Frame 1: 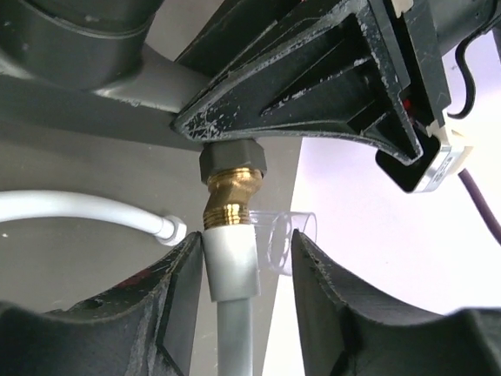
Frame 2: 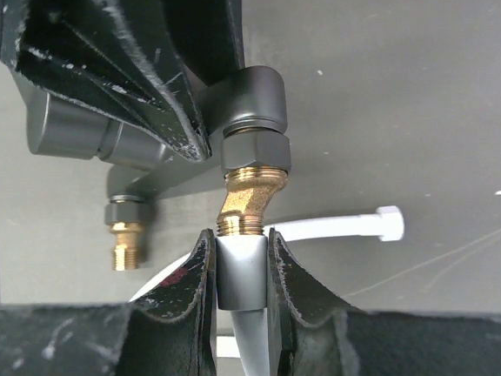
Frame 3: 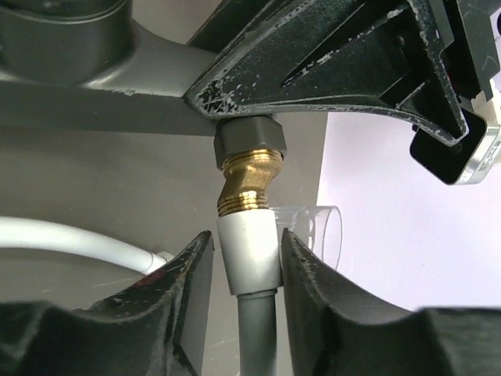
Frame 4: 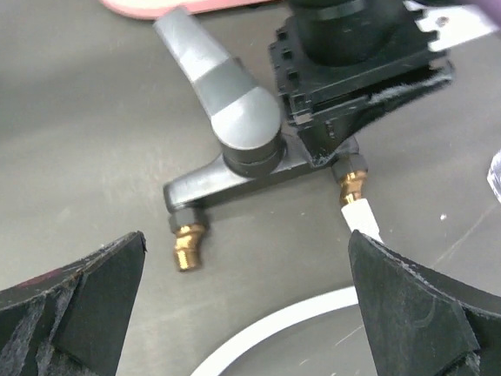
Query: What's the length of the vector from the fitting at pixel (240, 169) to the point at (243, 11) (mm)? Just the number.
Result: 238
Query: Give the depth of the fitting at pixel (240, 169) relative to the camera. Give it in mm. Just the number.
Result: 271
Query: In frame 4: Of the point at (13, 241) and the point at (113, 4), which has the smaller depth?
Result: point at (13, 241)
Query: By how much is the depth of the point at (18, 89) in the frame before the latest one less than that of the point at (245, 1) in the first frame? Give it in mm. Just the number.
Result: 41
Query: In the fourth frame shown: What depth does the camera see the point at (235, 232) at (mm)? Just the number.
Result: 303
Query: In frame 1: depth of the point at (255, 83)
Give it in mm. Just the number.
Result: 132
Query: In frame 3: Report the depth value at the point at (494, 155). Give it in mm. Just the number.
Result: 181
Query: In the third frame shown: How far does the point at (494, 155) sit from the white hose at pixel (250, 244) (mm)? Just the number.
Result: 152
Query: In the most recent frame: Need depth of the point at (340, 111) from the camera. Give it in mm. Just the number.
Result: 202
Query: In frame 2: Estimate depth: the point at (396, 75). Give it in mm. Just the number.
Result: 258
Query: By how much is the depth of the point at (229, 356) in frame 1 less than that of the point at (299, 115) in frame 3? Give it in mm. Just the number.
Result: 397
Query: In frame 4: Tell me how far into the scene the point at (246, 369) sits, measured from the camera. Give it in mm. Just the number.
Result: 261
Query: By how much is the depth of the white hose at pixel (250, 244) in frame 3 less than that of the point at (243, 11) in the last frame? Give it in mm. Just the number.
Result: 289
